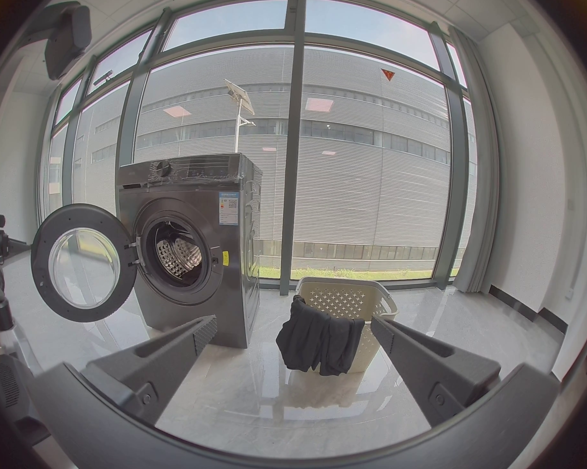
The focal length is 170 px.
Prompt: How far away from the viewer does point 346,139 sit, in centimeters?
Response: 103.1 cm

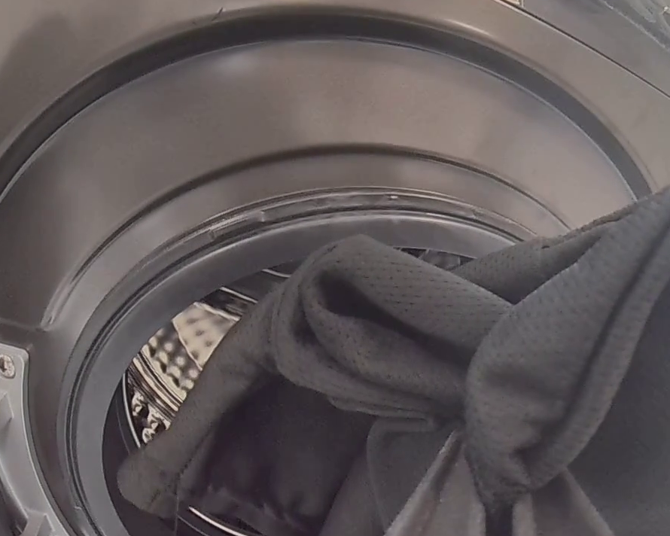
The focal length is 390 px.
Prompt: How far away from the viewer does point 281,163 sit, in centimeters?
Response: 15.4 cm

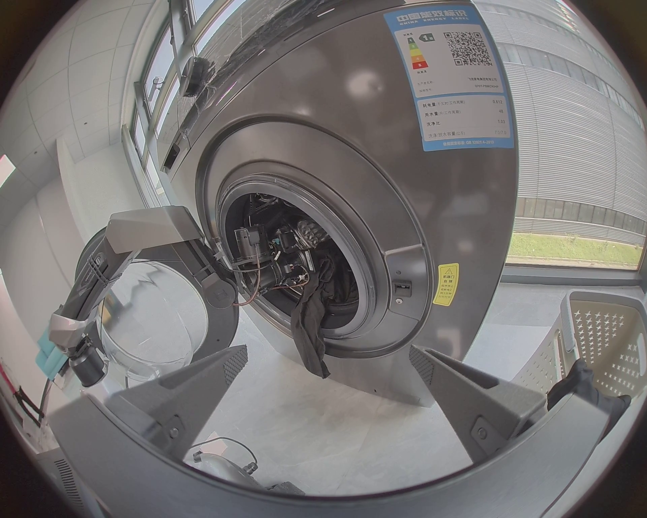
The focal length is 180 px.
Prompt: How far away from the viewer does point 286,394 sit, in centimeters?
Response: 52.0 cm

